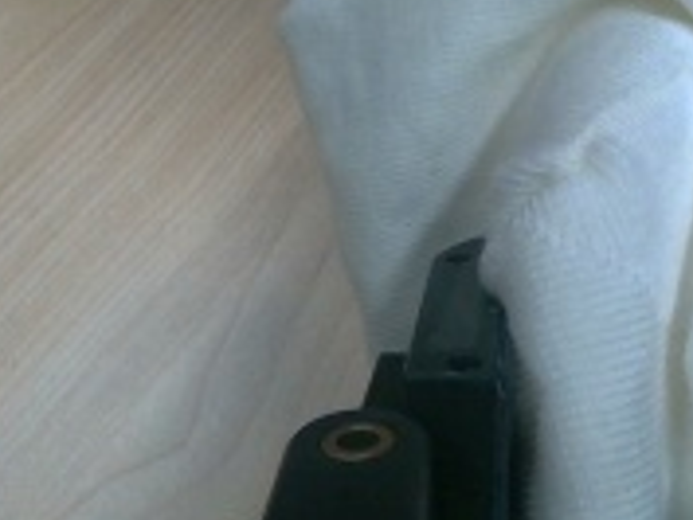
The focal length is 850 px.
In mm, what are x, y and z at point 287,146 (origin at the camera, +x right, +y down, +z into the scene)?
(-14, -28, 220)

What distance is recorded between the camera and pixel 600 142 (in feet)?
0.269

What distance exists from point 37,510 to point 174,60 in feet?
0.375

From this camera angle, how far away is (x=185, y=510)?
0.203 meters

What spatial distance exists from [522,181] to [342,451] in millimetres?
33

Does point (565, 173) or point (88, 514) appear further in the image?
point (88, 514)

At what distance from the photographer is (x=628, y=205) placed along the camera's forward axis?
8.0 cm

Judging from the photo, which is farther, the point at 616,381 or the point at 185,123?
the point at 185,123

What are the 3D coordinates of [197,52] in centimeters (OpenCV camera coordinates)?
(-3.7, -5.4, 23.2)

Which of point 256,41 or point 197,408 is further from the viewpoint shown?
point 256,41

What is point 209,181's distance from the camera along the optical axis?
22.2cm

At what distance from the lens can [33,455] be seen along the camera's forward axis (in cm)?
21.3

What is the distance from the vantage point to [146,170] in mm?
226

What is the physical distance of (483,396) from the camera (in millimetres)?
76

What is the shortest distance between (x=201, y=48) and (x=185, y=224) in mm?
47

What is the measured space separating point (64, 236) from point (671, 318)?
17.7cm

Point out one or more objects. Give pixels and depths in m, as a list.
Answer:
- white cloth [573, 107]: 0.087 m

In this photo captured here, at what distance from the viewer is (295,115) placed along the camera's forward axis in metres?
0.222
